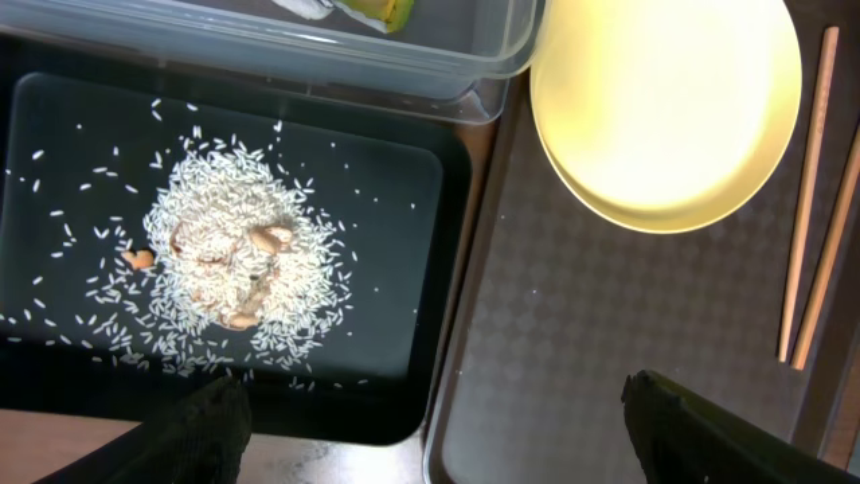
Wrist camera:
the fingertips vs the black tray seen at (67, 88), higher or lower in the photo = lower
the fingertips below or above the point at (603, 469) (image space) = above
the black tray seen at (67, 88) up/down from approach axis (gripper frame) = up: 0.04m
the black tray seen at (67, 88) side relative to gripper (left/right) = left
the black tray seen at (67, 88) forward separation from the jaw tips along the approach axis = 0.19m
